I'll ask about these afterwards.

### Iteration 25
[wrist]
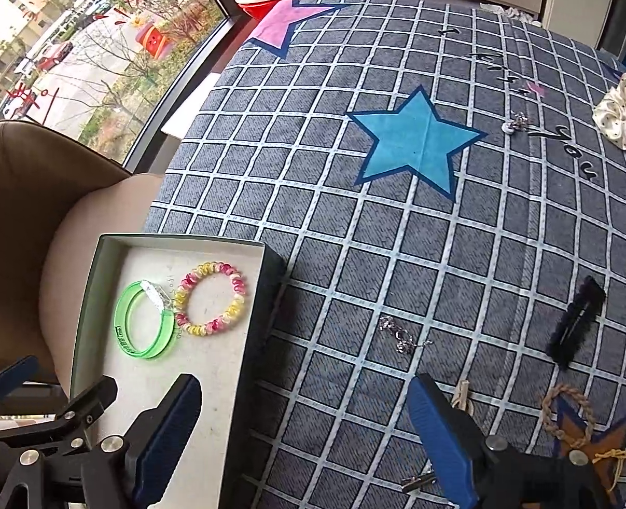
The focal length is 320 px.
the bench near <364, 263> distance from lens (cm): 24.8
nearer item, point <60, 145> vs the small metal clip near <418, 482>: small metal clip near <418, 482>

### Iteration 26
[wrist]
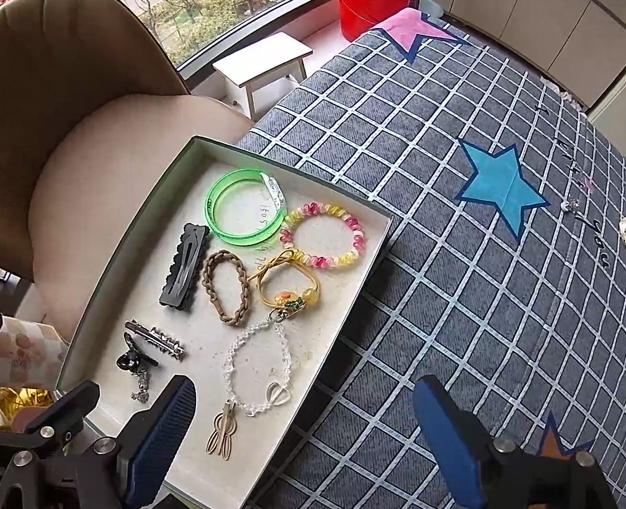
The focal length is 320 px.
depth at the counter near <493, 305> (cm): 26.9
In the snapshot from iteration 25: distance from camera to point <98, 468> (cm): 5.5
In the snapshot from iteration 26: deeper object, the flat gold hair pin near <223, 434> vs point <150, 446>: flat gold hair pin near <223, 434>
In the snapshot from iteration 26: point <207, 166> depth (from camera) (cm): 31.5
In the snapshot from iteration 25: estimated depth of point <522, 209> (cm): 22.6
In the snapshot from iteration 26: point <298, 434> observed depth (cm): 23.6
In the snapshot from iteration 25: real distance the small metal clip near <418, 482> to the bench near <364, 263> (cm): 17.3
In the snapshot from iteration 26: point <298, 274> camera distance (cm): 27.6
